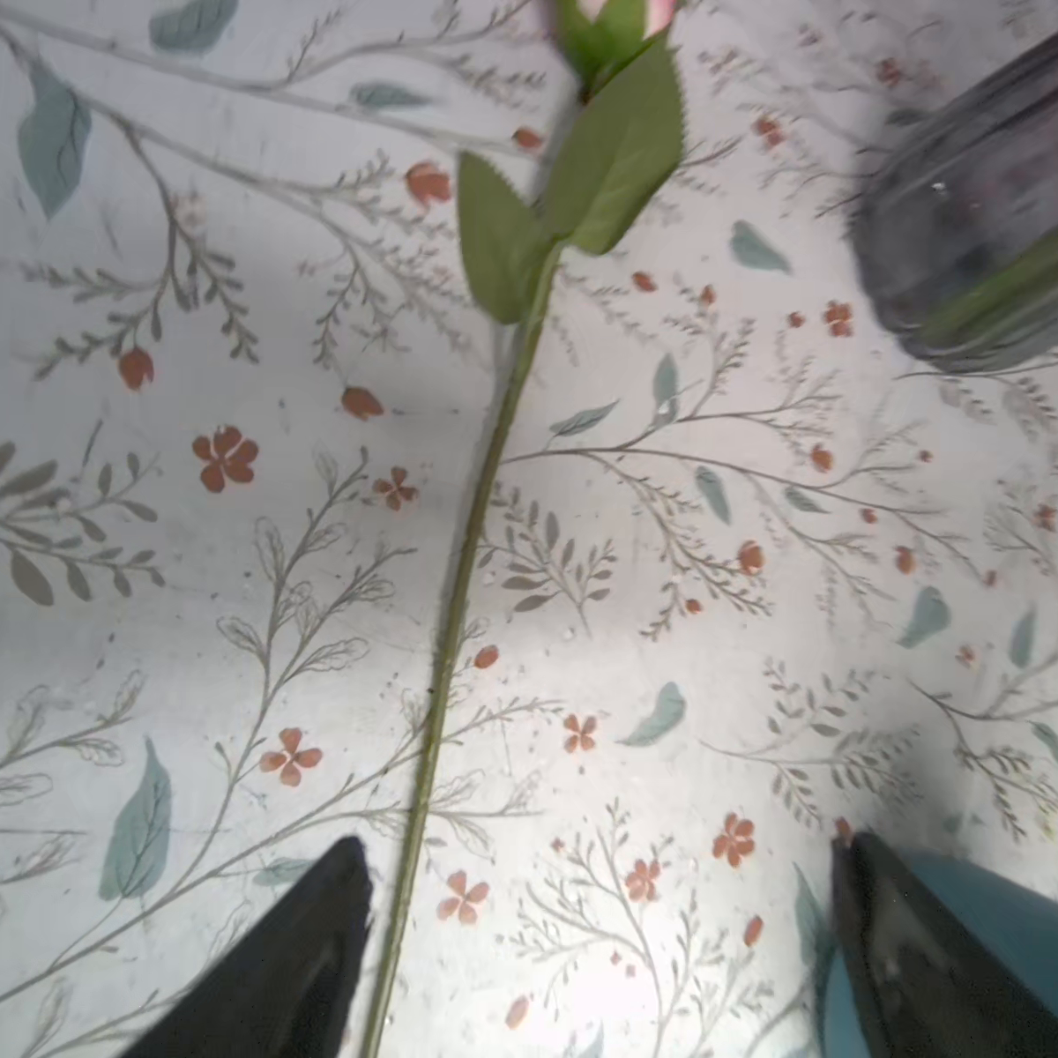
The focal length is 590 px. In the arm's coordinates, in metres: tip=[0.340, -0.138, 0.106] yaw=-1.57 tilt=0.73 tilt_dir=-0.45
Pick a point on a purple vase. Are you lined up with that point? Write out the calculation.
Purple vase: at (1038, 227)
Where the gripper would land if it went straight down: (490, 760)
Error right in the picture ≈ 0.165 m
Error up in the picture ≈ 0.160 m
Picture right, in the arm's axes = (cos(yaw), sin(yaw)) = (cos(-1.57), sin(-1.57)) = (0.001, -1.000)
Picture up, in the arm's axes = (-sin(yaw), cos(yaw)) = (1.000, 0.001)
Move = error right × picture right + error up × picture up = 0.165 × (0.001, -1.000) + 0.160 × (1.000, 0.001) = (0.160, -0.165) m
New position = tip + move = (0.340, -0.138) + (0.160, -0.165) = (0.500, -0.303) m
Distance to move = √(0.160² + (-0.165)²) = 0.230 m
Lined up (within 0.02 m)? 0.230 ≥ 0.02, so no
